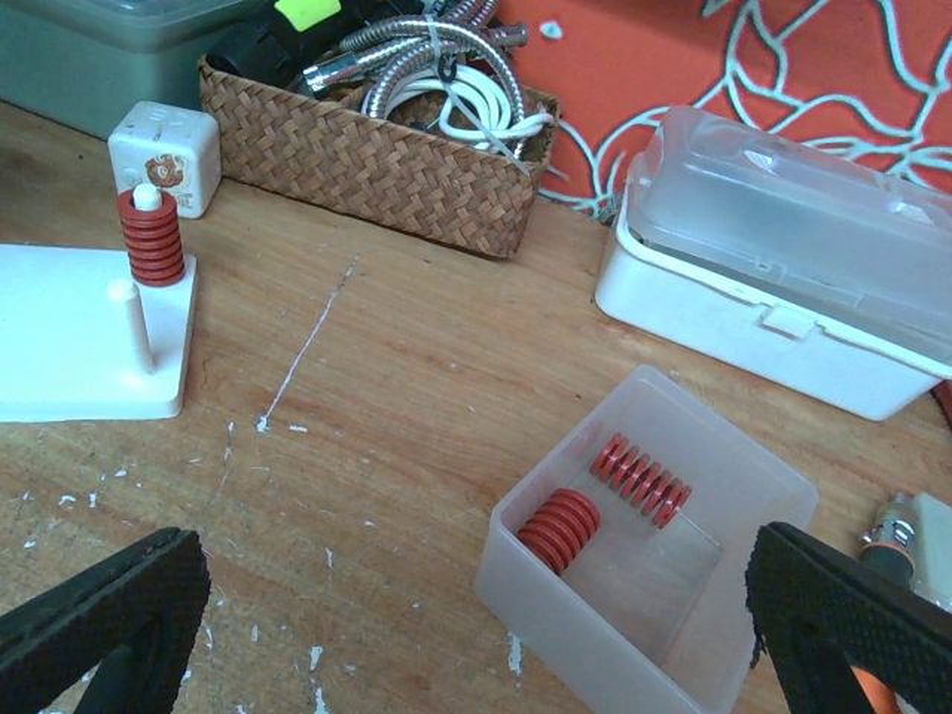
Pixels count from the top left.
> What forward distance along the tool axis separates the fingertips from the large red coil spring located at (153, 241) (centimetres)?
24.2
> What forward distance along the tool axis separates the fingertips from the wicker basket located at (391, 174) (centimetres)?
36.6
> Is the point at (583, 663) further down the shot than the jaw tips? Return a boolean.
true
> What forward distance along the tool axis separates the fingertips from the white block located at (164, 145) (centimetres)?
32.3
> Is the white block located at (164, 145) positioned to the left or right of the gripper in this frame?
left
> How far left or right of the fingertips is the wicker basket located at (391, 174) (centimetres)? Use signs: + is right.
-6.6
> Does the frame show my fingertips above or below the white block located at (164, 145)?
below
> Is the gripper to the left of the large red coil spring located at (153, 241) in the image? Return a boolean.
false
